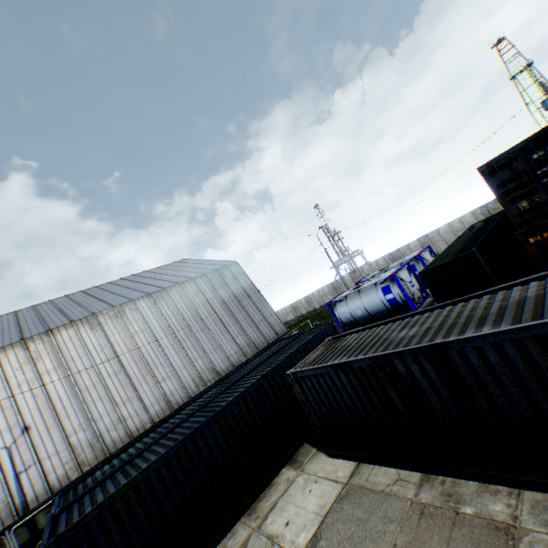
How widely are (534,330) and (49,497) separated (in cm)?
2266

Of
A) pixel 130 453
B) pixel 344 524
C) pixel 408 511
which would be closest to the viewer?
pixel 408 511

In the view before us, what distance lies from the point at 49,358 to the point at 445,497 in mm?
22980

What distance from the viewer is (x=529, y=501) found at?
4844 mm

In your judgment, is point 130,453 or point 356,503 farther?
point 130,453

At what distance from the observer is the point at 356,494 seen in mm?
6969

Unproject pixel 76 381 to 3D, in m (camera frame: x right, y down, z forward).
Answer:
(-13.40, 7.30, 18.61)

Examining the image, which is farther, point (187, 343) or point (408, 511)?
point (187, 343)

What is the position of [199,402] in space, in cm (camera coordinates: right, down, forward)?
(-353, 611, 1307)

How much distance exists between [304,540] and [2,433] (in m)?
19.0

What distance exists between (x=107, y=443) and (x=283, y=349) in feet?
44.1

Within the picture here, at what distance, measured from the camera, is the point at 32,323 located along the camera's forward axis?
73.1ft

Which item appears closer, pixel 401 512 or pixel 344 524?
pixel 401 512

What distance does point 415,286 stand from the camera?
65.8ft

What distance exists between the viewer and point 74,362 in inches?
755

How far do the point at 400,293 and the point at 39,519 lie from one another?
24.8 metres

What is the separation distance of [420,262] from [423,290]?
3.05m

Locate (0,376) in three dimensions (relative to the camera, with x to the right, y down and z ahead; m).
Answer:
(-17.11, 6.40, 17.14)

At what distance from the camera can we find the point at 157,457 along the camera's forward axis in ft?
26.1

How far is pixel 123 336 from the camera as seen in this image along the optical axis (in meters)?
21.5

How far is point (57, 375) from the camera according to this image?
18.4 m

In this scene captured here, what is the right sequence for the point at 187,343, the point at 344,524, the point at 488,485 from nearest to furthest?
the point at 488,485
the point at 344,524
the point at 187,343

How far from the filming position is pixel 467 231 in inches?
790
